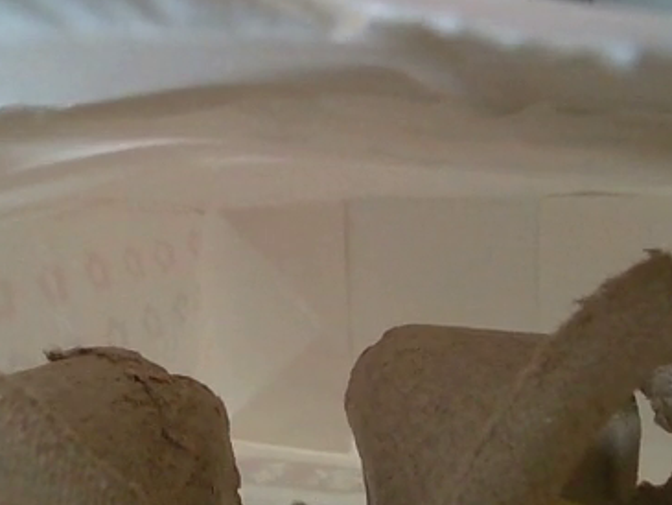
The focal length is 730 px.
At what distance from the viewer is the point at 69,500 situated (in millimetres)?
54

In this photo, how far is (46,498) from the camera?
5.3cm

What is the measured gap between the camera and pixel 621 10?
26.8 cm

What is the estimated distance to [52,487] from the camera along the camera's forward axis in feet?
0.17
